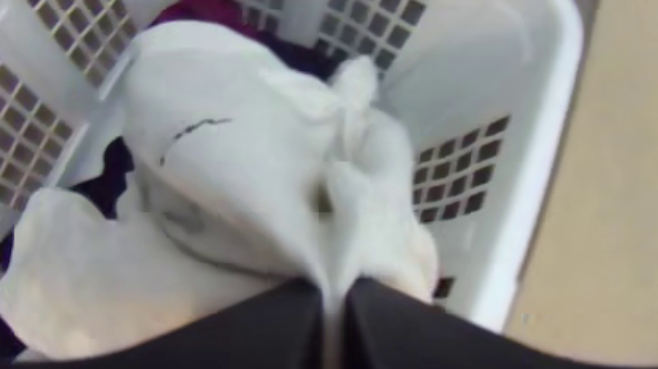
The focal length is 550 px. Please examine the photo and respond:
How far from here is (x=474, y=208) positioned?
0.36 m

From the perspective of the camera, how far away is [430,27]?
0.45 meters

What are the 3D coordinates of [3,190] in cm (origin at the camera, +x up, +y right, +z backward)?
(-1.1, -29.6, -43.7)

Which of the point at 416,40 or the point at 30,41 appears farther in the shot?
the point at 416,40

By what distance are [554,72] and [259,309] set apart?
1.067 feet

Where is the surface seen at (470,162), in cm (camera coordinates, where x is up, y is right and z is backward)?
(1.6, 10.5, -39.9)

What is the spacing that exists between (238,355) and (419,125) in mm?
471

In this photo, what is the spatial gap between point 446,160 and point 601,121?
13.4 cm

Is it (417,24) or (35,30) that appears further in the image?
(417,24)

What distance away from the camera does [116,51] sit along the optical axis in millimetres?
519

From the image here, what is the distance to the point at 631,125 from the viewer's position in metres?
0.35

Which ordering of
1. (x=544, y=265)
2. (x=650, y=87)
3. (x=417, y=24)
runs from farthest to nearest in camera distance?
(x=417, y=24), (x=650, y=87), (x=544, y=265)

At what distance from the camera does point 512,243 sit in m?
0.31

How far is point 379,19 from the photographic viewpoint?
469mm

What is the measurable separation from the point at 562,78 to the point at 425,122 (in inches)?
6.90

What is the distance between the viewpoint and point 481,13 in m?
0.41

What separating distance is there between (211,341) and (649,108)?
1.280ft

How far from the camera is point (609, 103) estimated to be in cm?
34.8

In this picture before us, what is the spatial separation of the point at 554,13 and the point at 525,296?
0.20m

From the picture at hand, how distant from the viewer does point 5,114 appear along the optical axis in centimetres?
40.0

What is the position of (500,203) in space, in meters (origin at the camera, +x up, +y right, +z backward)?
(-0.013, 0.106, -0.330)

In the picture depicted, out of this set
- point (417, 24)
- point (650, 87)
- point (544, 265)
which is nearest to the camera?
point (544, 265)
